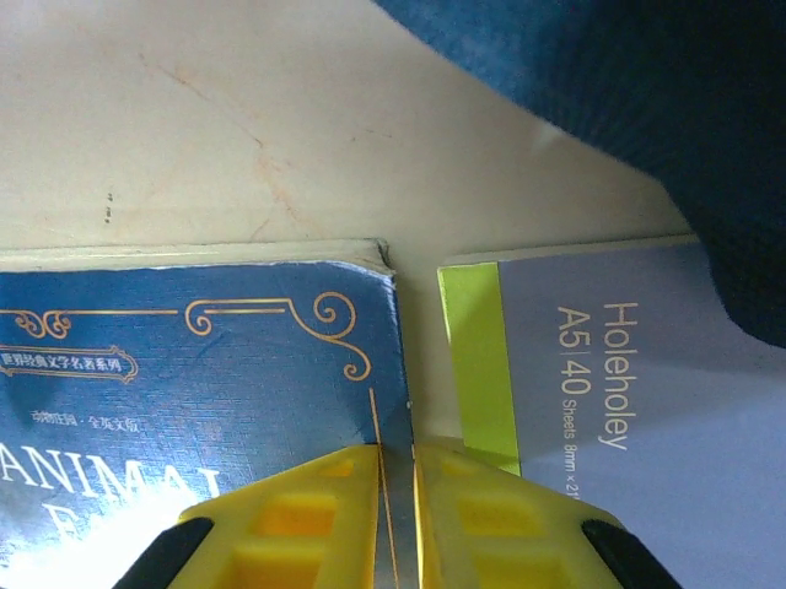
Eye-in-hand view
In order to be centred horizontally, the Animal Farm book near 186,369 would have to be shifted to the right.
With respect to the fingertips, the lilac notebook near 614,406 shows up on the right side of the frame.
